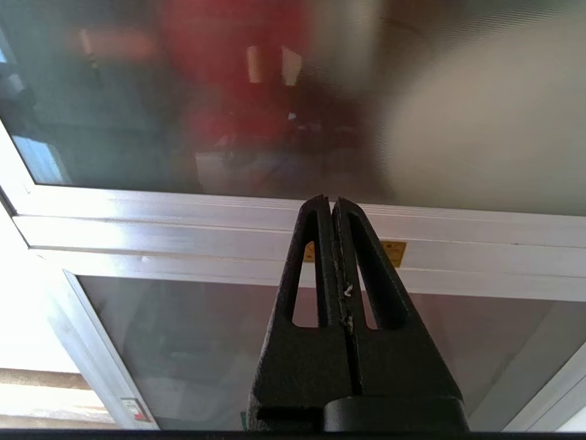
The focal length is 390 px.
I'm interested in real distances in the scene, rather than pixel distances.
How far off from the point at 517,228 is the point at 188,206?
0.897 feet

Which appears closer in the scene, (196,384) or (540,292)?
(540,292)

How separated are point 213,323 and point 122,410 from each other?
320 millimetres

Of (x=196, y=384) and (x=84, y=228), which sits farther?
(x=196, y=384)

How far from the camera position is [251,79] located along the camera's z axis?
10.31 inches

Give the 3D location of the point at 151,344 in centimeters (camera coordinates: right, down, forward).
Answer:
(-17.3, 15.2, 48.3)

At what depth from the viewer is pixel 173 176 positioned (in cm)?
31.9

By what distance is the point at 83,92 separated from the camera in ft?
0.914

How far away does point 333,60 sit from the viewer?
0.249 metres

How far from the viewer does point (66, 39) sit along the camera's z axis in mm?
255

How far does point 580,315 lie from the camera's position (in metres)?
0.384

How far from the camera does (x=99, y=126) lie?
11.61 inches

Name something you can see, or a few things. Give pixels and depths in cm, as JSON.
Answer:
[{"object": "fire hydrant cabinet", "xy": [231, 231], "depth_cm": 34.7}]

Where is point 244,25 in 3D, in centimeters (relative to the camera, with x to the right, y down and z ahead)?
(-3.0, -11.8, 24.0)

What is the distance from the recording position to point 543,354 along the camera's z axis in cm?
43.6

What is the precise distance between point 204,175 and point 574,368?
18.62 inches

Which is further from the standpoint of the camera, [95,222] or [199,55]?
[95,222]

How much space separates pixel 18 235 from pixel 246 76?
27.1cm
